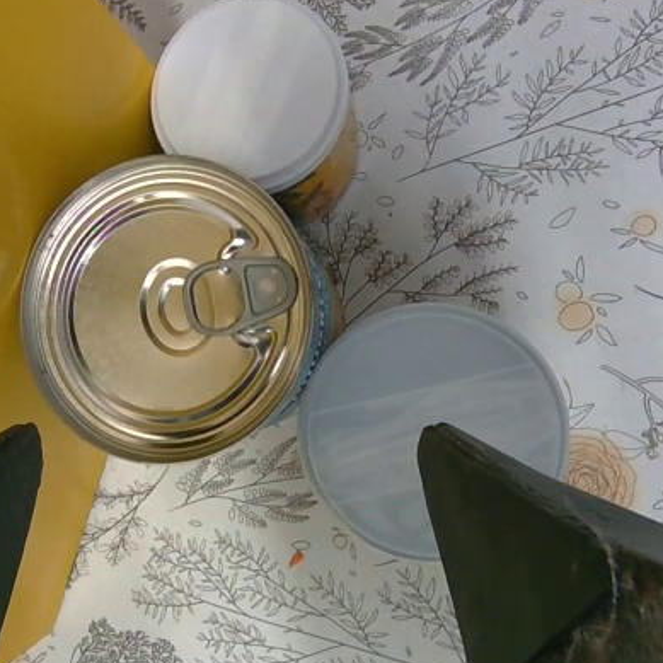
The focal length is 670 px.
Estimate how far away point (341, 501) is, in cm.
19.4
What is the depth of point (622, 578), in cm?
7.3
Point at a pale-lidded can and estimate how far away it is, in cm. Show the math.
Pixel: (178, 302)
Edges: (44, 393), (292, 227)
Apparent size = √((292 − 44)² + (393 − 227)²) = 298 px
Actual size ≈ 8.4 cm
Distance from the camera = focal length × actual size ÷ apparent size = 670 × 8.4 ÷ 298 = 18.9 cm
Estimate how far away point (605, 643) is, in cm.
7.7
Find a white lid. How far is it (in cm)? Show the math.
Pixel: (253, 77)
Edges: (164, 51), (344, 120)
Apparent size = √((344 − 164)² + (120 − 51)²) = 193 px
Actual size ≈ 6.5 cm
Distance from the camera = focal length × actual size ÷ apparent size = 670 × 6.5 ÷ 193 = 22.6 cm
